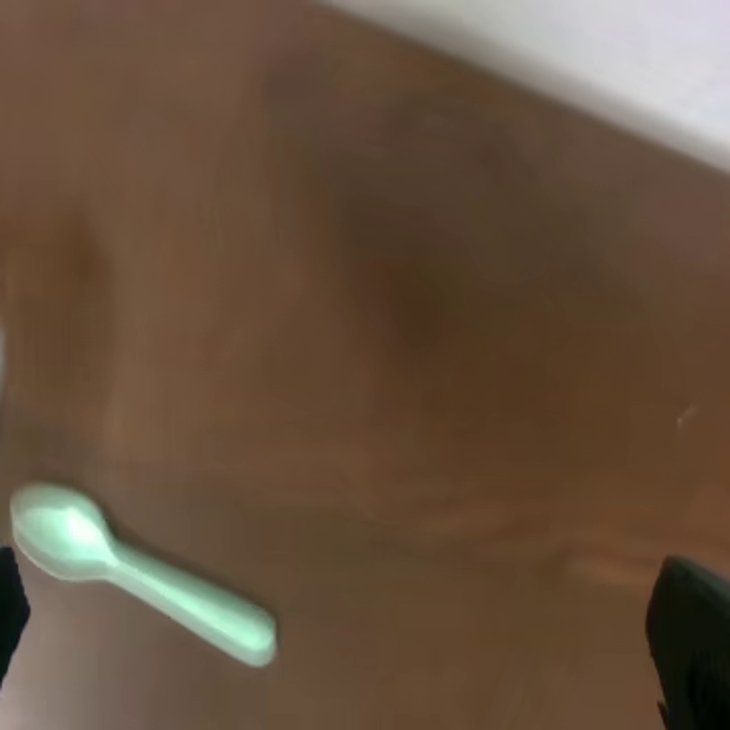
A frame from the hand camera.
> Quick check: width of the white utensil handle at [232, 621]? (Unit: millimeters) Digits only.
27
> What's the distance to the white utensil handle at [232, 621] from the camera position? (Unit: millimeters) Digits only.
368
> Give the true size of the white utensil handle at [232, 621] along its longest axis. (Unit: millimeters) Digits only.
99
